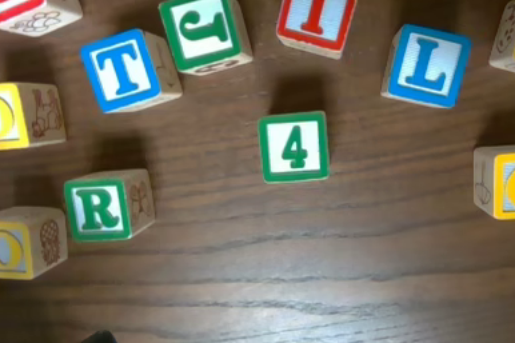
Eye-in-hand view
Edge to edge, the green block at x=294, y=134 spans 0.030 metres.
The blue-lettered block at x=430, y=52 has a width of 0.033 metres.
